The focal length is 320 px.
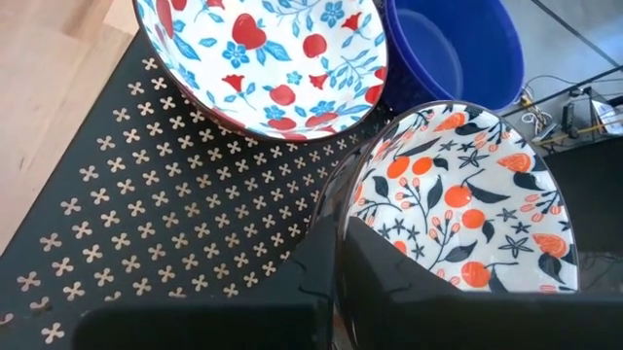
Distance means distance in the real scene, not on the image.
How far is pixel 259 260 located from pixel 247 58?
112 mm

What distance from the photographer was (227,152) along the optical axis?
17.1 centimetres

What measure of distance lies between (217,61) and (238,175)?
0.062m

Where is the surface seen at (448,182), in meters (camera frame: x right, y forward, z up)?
(0.069, 0.158, -0.002)

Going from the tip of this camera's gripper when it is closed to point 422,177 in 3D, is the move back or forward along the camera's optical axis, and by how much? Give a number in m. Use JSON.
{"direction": "forward", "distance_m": 0.045}

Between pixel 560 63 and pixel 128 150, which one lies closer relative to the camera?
pixel 128 150

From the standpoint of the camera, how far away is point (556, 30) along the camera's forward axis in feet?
8.969

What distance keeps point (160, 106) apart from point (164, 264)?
0.258 ft

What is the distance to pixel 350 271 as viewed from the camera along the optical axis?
87mm

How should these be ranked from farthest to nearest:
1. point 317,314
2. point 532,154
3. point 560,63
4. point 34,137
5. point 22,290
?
point 560,63, point 34,137, point 532,154, point 22,290, point 317,314

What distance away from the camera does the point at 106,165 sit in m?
0.144

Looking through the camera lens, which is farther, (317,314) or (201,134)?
(201,134)

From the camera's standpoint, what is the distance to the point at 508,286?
0.483 feet

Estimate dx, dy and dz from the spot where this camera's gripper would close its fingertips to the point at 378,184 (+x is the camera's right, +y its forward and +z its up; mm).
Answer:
(20, 35, 16)

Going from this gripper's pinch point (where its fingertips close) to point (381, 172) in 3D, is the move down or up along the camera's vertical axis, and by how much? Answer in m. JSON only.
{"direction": "up", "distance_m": 0.021}

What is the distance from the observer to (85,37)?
10.95 inches

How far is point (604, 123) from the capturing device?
2.226 meters

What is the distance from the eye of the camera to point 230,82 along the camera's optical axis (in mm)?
170

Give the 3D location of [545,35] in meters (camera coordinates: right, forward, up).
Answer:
(1.973, 2.627, 1.195)

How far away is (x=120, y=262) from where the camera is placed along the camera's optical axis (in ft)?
0.452

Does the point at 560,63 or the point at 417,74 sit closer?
the point at 417,74

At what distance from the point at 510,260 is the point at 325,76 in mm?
137

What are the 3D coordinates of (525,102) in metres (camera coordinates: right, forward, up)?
(1.570, 2.292, 0.551)

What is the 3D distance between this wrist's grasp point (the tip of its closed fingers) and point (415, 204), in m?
0.061

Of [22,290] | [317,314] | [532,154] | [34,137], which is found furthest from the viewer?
[34,137]

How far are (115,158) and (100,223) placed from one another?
30 mm

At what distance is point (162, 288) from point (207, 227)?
0.034m
